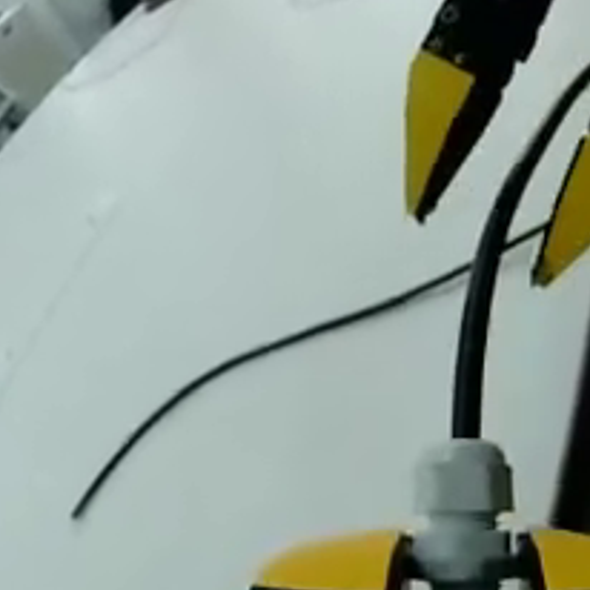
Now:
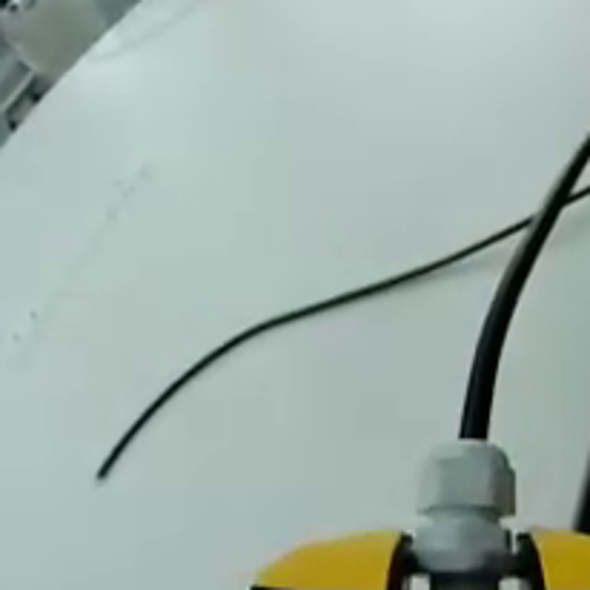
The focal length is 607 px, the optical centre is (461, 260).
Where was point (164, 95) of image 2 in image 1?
[136, 127]
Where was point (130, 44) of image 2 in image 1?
[103, 73]
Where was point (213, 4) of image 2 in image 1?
[184, 32]
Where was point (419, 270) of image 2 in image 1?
[385, 303]
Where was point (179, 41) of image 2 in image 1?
[150, 71]
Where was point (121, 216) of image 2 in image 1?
[95, 250]
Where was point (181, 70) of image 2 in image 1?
[153, 100]
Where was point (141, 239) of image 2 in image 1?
[114, 273]
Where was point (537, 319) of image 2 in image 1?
[501, 352]
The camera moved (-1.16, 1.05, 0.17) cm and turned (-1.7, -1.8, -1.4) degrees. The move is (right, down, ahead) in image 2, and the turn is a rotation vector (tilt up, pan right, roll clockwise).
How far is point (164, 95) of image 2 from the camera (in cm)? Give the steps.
Same point in image 1: (136, 127)
Lens distortion: too large to triangulate
Depth ≈ 77.5 cm
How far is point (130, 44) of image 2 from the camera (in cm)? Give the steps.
Same point in image 1: (103, 73)
Lens distortion: too large to triangulate
Depth ≈ 101.0 cm
